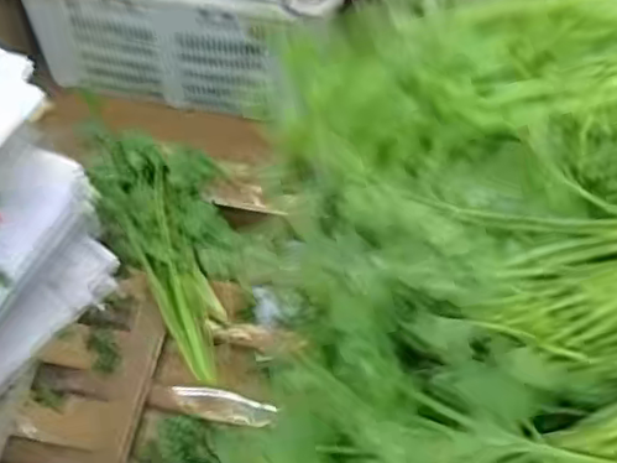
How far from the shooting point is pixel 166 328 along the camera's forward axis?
610 mm

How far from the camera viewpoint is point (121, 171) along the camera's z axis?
0.649 m

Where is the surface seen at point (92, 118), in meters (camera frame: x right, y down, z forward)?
(-0.533, -0.279, 1.960)

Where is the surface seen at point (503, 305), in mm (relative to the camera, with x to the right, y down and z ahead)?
(62, 23, 256)

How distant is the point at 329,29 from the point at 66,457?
4.110ft

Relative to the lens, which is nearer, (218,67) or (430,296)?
(430,296)

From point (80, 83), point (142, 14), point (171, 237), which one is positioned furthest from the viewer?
point (80, 83)

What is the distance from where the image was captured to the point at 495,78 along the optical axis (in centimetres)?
28.0

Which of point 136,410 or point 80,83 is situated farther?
point 80,83

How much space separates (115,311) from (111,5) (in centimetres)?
116.1

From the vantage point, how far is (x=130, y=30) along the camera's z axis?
1682 mm

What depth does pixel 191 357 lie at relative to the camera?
602 mm

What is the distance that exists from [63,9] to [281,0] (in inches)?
18.36

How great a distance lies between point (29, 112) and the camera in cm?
49.0

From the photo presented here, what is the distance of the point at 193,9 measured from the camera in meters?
1.625

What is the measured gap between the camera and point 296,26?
1.591m

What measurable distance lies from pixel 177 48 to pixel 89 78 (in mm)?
236

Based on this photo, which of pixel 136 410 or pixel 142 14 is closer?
pixel 136 410

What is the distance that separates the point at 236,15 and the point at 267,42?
3.23 inches

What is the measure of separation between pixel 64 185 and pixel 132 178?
117mm

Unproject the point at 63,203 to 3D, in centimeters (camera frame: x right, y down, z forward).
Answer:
(-16.2, -1.8, 52.5)

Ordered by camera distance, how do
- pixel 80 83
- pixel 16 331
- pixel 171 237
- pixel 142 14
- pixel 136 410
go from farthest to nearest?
1. pixel 80 83
2. pixel 142 14
3. pixel 171 237
4. pixel 136 410
5. pixel 16 331

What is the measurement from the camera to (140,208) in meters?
0.625
